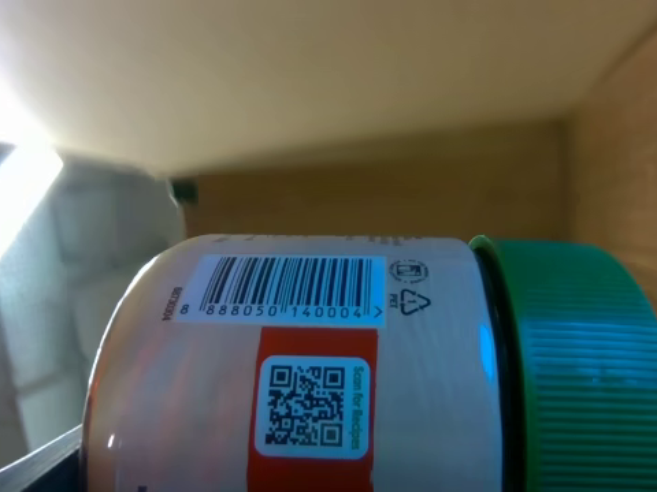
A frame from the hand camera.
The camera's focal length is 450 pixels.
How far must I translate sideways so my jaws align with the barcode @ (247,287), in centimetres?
Around 2.0cm left.
